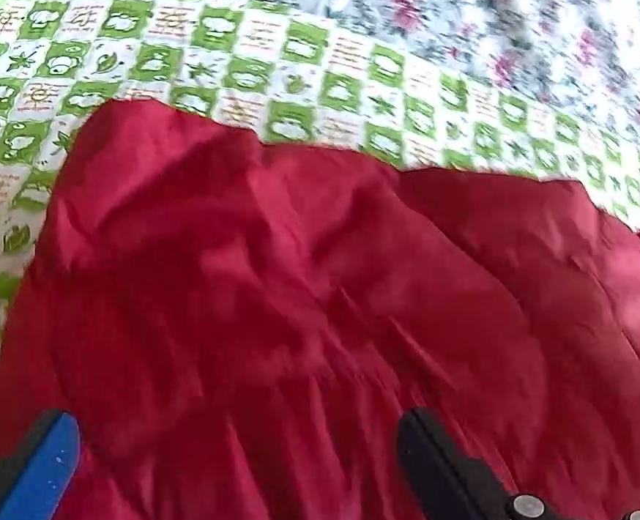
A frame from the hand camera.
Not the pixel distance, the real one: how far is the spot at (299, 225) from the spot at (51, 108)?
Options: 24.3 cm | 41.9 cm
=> 24.3 cm
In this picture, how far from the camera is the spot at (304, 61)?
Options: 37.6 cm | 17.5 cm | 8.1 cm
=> 37.6 cm
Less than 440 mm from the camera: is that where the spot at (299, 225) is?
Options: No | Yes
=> Yes
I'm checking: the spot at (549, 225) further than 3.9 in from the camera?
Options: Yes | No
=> Yes
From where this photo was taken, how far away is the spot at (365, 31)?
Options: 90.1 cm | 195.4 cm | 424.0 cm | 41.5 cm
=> 41.5 cm
